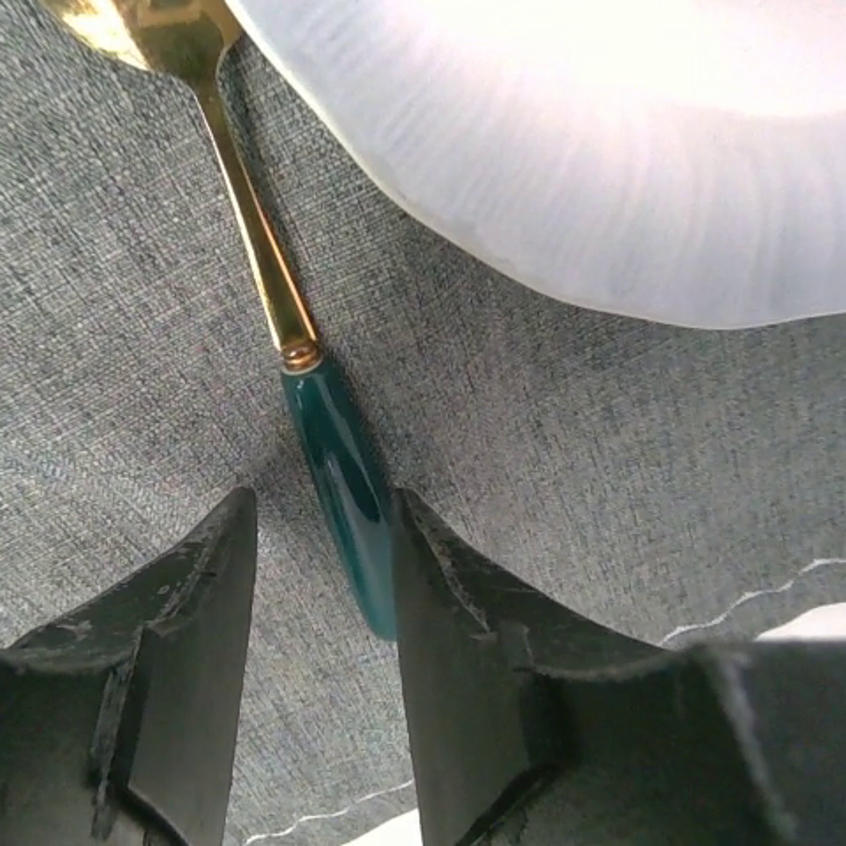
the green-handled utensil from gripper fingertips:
91 mm
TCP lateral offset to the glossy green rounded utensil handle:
6 mm right
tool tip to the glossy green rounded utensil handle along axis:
9 mm
